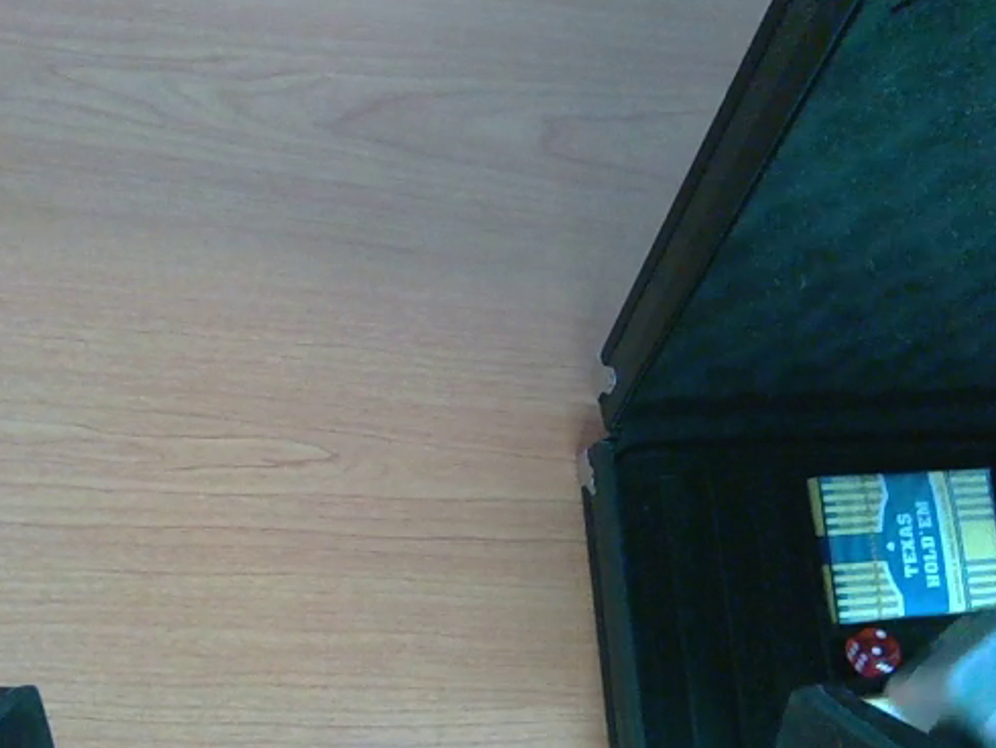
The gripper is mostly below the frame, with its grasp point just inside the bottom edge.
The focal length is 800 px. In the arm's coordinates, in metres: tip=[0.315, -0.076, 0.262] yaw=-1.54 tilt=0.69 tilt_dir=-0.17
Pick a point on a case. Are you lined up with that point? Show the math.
Case: pixel (848, 303)
Going straight down, the gripper lands at: (322, 668)
Error right in the picture ~ 0.187 m
Error up in the picture ~ 0.132 m
Picture right, in the arm's axes = (cos(yaw), sin(yaw)) = (cos(-1.54), sin(-1.54)) = (0.031, -1.000)
Picture up, in the arm's axes = (-sin(yaw), cos(yaw)) = (1.000, 0.031)
Move = error right * picture right + error up * picture up = 0.187 * (0.031, -1.000) + 0.132 * (1.000, 0.031) = (0.138, -0.183) m
New position = tip + move = (0.315, -0.076) + (0.138, -0.183) = (0.453, -0.259) m
Length of the move = sqrt(0.138**2 + (-0.183)**2) = 0.229 m
Lined up (within 0.02 m)? 0.229 >= 0.02, so no
